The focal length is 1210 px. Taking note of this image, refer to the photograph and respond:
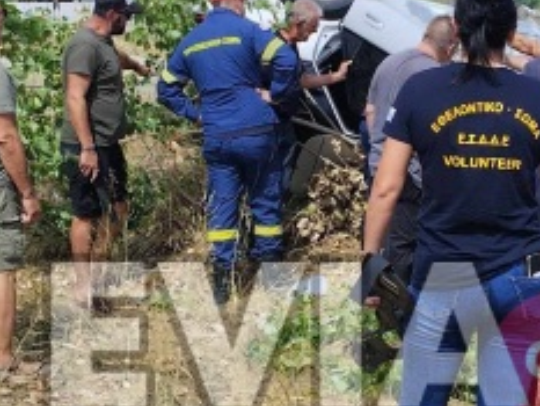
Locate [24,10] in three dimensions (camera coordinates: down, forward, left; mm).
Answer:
(-1195, 7558, 1522)

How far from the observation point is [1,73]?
5.25 meters

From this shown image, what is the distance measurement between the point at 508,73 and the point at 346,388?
221cm

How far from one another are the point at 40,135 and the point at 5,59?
646 millimetres

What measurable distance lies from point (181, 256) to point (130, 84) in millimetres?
1083

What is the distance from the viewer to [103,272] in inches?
269

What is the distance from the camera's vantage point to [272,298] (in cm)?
641

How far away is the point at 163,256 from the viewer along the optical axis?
7284 millimetres

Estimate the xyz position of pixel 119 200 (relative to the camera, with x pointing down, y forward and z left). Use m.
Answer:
(-0.02, 6.67, 0.82)

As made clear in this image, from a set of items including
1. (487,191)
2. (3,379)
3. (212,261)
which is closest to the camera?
(487,191)

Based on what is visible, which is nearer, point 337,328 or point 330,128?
point 337,328

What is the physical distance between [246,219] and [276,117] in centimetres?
61

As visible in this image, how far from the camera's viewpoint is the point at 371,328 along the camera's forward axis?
5.47m

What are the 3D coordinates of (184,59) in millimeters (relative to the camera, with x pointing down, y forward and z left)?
(-752, 6343, 448)

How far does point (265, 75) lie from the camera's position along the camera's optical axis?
6.36 metres

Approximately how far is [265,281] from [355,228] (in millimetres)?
870

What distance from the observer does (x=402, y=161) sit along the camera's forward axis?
11.6ft

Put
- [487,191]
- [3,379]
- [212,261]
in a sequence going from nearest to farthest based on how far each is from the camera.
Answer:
[487,191], [3,379], [212,261]

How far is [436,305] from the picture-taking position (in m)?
3.50

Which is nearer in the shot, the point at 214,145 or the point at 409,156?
the point at 409,156

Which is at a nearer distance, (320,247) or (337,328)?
(337,328)

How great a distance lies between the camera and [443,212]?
348cm

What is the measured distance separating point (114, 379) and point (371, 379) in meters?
1.17
